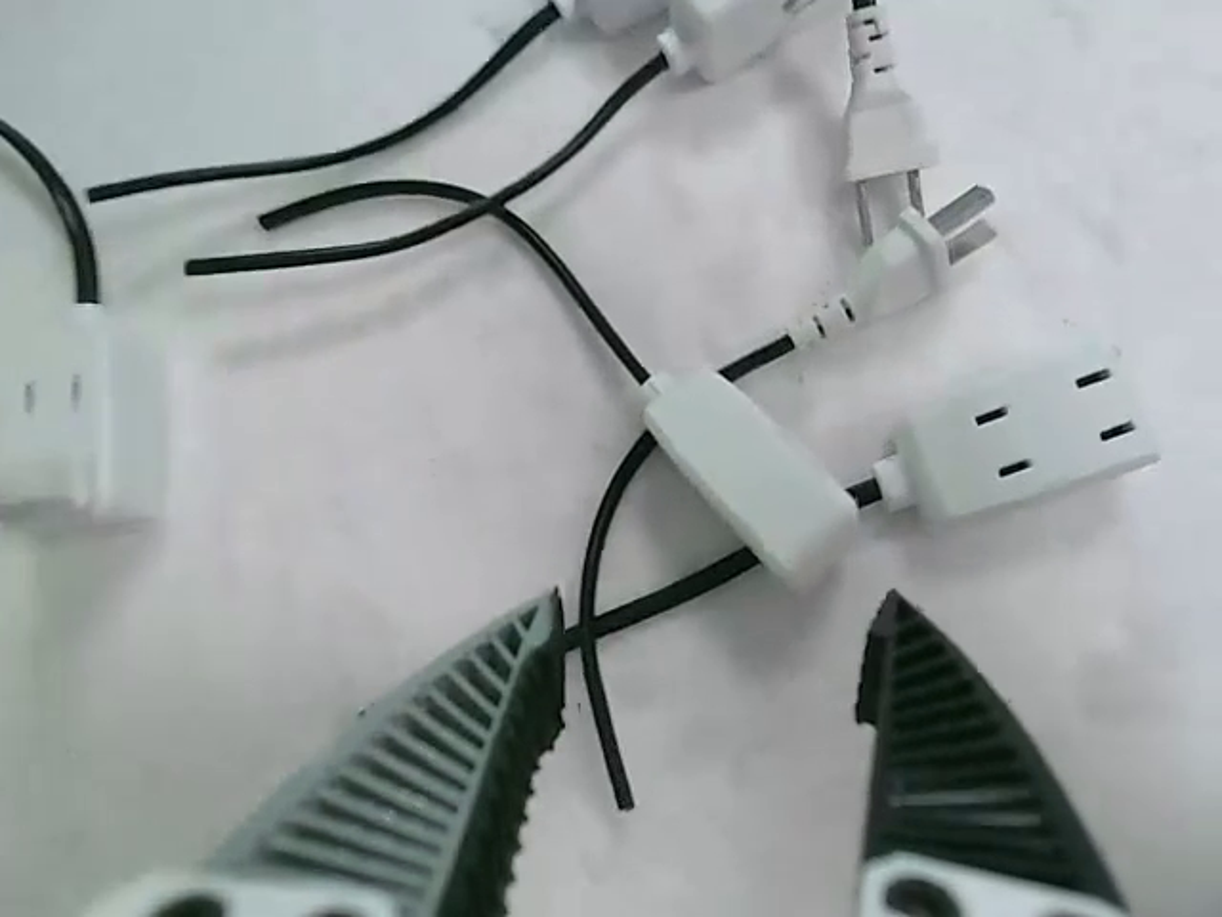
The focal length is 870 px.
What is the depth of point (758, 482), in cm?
18.5
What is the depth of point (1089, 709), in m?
0.181
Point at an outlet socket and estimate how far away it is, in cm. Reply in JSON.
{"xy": [1030, 436], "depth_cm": 18.4}
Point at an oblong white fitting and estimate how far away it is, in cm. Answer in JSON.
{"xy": [749, 470], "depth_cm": 18.6}
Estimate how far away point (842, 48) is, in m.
0.201
